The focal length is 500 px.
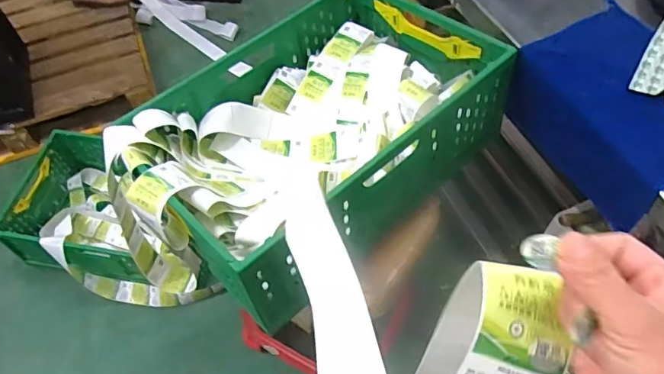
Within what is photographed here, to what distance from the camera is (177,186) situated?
2.460 ft

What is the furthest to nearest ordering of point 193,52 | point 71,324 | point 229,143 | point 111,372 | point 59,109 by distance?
point 193,52 → point 59,109 → point 71,324 → point 111,372 → point 229,143

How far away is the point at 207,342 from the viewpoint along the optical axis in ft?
5.119

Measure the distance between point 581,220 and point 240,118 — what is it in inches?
31.36

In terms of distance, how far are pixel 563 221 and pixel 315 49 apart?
0.679 meters

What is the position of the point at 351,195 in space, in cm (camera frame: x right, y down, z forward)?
(2.9, 1.2, 76.7)

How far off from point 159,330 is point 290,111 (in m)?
0.938

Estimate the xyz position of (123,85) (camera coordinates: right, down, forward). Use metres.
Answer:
(-0.892, -0.433, 2.146)

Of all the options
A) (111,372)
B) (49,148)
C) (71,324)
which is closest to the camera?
(111,372)

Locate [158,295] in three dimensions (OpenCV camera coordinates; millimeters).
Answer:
(-566, 351, 1619)

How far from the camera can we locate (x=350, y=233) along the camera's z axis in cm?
81.9

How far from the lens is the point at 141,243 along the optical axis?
1.028 metres

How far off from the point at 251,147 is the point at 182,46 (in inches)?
67.04

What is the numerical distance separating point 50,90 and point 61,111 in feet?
0.376

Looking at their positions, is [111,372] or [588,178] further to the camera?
[111,372]

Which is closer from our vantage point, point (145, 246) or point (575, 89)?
point (575, 89)

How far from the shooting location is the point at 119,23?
2512mm

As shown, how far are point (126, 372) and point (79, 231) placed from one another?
599mm

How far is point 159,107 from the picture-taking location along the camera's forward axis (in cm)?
92.2

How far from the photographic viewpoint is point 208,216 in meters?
0.788

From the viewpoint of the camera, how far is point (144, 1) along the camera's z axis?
2561mm

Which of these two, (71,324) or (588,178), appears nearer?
(588,178)

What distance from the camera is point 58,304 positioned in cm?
177.8
